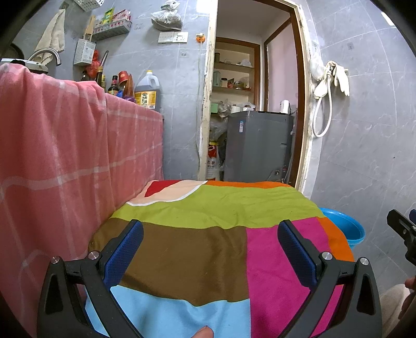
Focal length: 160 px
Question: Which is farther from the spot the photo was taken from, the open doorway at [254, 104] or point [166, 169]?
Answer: open doorway at [254, 104]

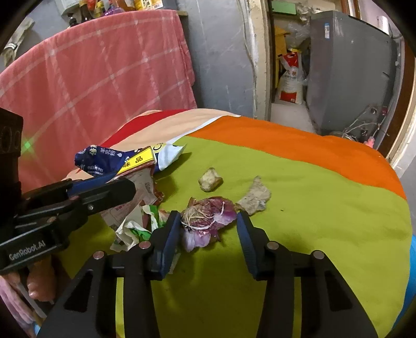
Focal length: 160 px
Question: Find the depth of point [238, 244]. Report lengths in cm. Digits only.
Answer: 11.3

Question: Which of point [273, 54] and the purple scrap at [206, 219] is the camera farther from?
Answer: point [273, 54]

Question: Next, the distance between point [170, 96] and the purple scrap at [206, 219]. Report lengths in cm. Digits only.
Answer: 39.4

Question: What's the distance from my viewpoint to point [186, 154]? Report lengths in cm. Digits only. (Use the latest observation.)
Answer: 17.7

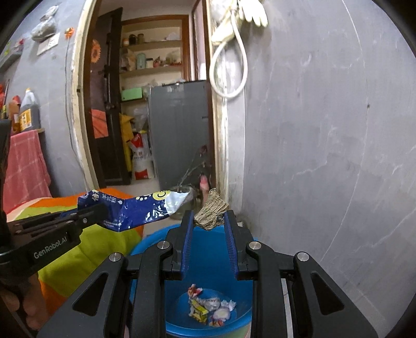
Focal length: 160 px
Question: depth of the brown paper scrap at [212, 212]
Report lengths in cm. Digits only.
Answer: 12.1

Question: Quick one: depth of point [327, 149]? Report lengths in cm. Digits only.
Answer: 34.0

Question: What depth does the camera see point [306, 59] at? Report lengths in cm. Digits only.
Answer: 31.0

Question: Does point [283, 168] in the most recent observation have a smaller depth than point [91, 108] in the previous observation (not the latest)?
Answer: no

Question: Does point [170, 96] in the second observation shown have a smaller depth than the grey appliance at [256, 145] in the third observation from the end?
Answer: yes

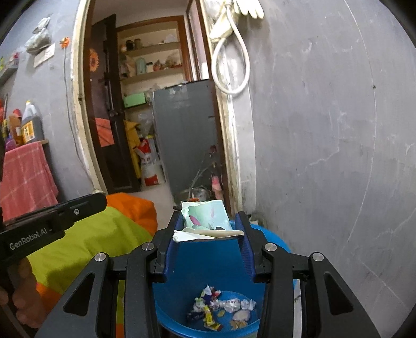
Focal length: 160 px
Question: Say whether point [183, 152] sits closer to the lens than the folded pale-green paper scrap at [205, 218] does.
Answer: no

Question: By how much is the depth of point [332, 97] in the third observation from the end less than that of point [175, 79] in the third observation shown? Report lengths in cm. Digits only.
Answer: 116.2

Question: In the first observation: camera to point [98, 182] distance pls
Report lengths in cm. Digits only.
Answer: 21.9

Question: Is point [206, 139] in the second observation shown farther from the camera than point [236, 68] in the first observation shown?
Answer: no

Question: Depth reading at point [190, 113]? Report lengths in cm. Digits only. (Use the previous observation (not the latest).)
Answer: 106.1

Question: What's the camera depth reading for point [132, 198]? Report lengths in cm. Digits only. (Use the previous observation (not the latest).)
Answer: 18.2

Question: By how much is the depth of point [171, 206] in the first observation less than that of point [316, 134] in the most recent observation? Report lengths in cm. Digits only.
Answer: 7.7

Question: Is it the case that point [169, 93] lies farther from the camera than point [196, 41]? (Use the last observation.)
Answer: no

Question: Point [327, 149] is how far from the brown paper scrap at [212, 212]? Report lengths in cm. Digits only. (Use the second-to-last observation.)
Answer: 40.4

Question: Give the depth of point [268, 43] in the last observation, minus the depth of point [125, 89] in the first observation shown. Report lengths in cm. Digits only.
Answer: -13.3

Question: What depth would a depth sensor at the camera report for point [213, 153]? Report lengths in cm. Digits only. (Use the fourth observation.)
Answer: 115.6

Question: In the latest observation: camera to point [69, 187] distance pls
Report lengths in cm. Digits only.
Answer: 62.3

